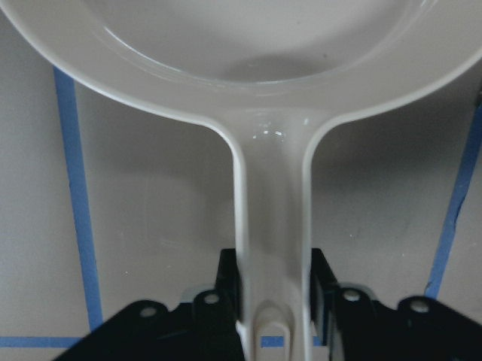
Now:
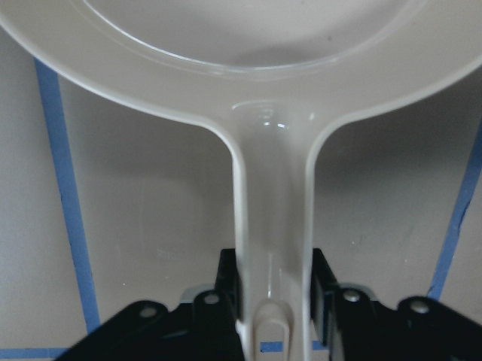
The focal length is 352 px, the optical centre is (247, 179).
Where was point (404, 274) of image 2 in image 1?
[402, 269]
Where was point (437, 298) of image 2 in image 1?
[436, 296]
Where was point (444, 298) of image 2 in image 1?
[442, 295]
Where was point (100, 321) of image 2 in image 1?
[102, 313]
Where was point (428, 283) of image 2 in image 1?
[426, 279]
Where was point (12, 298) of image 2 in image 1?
[19, 290]
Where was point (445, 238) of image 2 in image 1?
[441, 233]
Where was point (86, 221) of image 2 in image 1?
[93, 214]
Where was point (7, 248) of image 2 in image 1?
[17, 240]
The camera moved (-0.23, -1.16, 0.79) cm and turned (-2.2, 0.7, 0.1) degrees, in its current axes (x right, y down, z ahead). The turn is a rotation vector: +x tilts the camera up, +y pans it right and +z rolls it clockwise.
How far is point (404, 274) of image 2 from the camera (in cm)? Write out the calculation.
In image 1: (402, 269)
Lens distortion: small
Without the rotation = (402, 269) rotated by (2.2, -0.7, -0.1) degrees = (396, 254)
Parallax in y = 254 - 274 = -20 px
Pixels from centre = 254 - 179 = 75 px
Depth = (focal length * move down - pixels from centre * move ahead) / parallax = (352 * (-1.16) - 75 * 0.79) / (-20) = (-408.32 - 59.25) / (-20) = -467.57 / (-20) = 23.4 cm
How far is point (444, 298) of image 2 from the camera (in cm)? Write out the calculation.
In image 1: (442, 295)
Lens distortion: small
Without the rotation = (442, 295) rotated by (2.2, -0.7, -0.1) degrees = (434, 279)
Parallax in y = 279 - 298 = -19 px
Pixels from centre = 279 - 179 = 100 px
Depth = (focal length * move down - pixels from centre * move ahead) / parallax = (352 * (-1.16) - 100 * 0.79) / (-19) = (-408.32 - 79) / (-19) = -487.32 / (-19) = 25.6 cm
